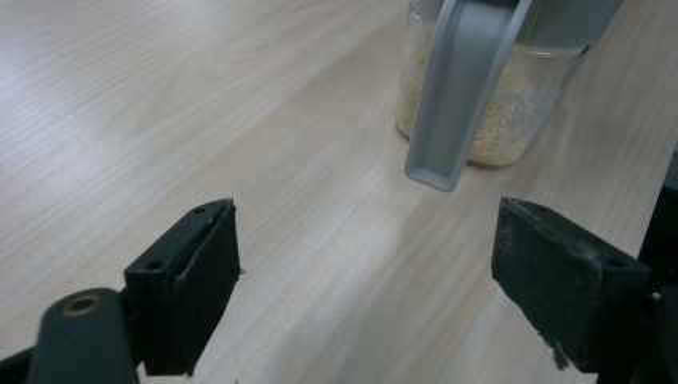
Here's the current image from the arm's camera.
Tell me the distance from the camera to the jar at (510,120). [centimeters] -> About 15.1 cm
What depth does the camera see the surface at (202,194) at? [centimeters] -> About 17.3 cm
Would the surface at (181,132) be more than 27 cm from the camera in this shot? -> No
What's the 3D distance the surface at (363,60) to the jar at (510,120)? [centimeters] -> About 11.6 cm
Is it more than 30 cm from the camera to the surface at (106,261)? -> No
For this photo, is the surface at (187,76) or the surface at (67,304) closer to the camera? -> The surface at (67,304)
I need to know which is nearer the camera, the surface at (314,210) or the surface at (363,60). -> The surface at (314,210)
